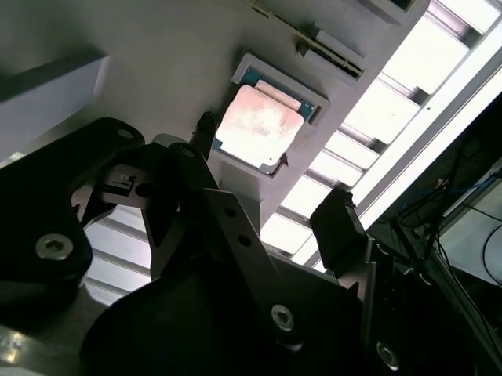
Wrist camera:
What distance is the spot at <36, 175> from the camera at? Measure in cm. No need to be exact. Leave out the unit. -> 7
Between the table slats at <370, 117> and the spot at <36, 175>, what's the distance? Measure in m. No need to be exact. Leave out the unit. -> 0.19
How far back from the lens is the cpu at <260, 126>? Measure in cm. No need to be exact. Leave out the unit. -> 18
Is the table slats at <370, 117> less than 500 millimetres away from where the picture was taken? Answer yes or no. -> Yes
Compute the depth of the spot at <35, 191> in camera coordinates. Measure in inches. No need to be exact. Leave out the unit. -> 3
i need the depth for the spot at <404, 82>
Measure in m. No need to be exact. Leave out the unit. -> 0.19
